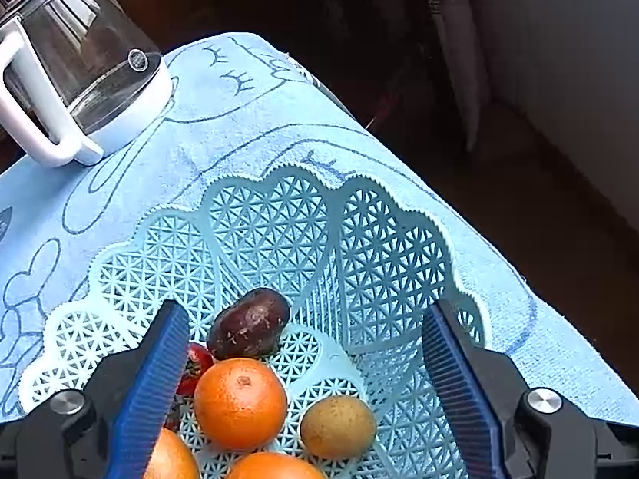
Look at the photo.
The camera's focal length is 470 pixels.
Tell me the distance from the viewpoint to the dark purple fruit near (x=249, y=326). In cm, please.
19.7 cm
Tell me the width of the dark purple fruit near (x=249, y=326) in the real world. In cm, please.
2.7 cm
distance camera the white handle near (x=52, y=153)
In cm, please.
40.1 cm
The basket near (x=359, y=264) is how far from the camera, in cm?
20.8 cm
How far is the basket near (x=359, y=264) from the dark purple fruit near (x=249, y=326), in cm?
5.6 cm
